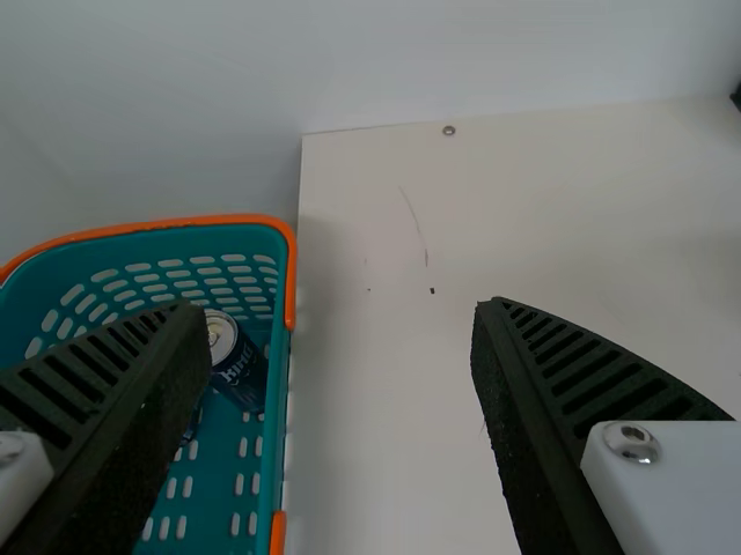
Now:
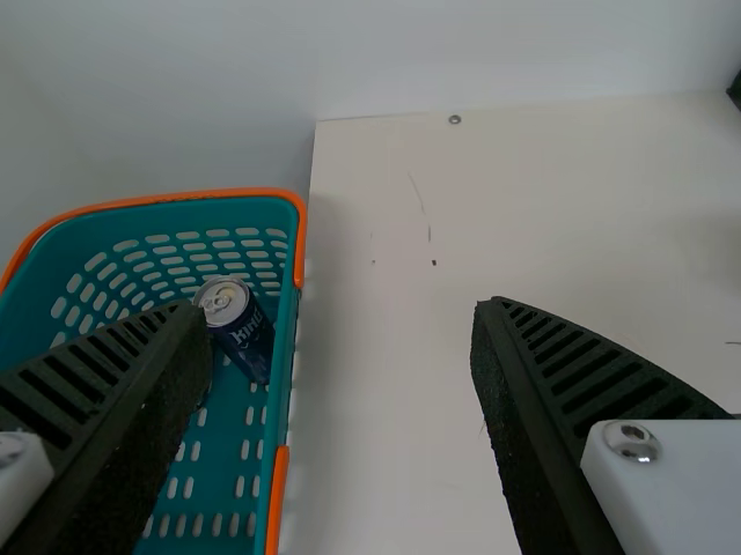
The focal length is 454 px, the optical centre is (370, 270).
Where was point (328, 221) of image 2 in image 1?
[319, 245]
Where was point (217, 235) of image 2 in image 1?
[201, 262]
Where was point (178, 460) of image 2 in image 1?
[170, 497]
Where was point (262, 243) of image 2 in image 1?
[249, 269]
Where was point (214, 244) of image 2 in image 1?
[199, 271]
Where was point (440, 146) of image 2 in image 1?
[434, 160]
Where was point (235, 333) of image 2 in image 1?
[224, 372]
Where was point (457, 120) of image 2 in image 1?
[452, 131]
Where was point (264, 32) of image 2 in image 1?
[244, 45]
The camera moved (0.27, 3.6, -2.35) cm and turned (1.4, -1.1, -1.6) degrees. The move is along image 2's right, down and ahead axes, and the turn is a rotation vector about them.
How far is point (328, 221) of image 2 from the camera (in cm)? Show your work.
In image 1: (319, 245)
Lens distortion: small
Without the rotation = (319, 245) rotated by (-1.4, 1.1, 1.6) degrees = (328, 255)
Parallax in y = 255 - 221 = 34 px
Pixels from centre = 255 - 270 = -15 px
Depth = (focal length × move down - pixels from centre × move ahead) / parallax = (454 × 3.6 - (-15) × (-2.35)) / 34 = (1634.4 - 35.25) / 34 = 1599.15 / 34 = 47.0 cm
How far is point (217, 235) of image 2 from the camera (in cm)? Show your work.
In image 1: (201, 262)
Lens distortion: small
Without the rotation = (201, 262) rotated by (-1.4, 1.1, 1.6) degrees = (211, 269)
Parallax in y = 269 - 235 = 34 px
Pixels from centre = 269 - 270 = -1 px
Depth = (focal length × move down - pixels from centre × move ahead) / parallax = (454 × 3.6 - (-1) × (-2.35)) / 34 = (1634.4 - 2.35) / 34 = 1632.05 / 34 = 48.0 cm
